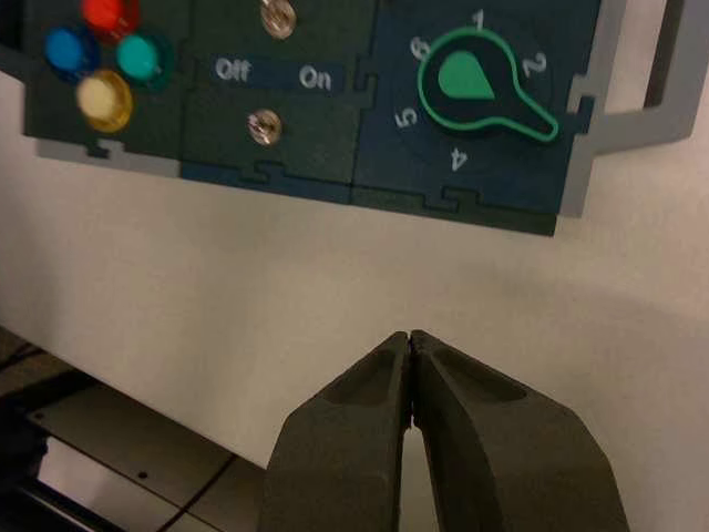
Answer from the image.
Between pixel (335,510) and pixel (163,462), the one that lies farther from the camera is pixel (163,462).
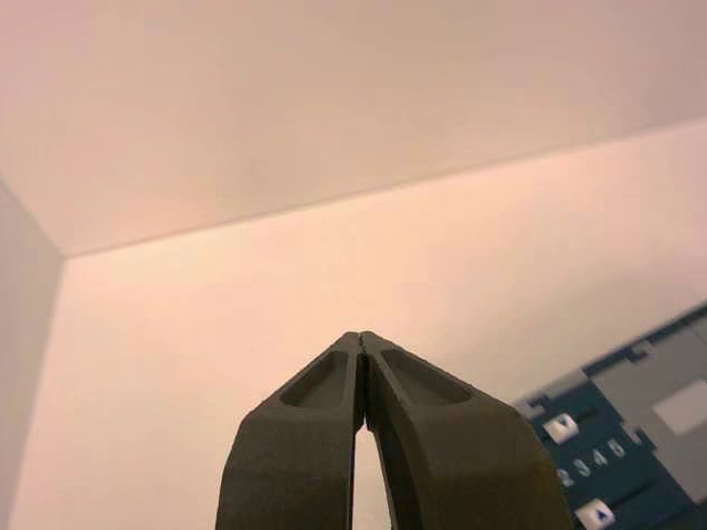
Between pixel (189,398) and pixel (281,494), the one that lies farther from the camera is pixel (189,398).
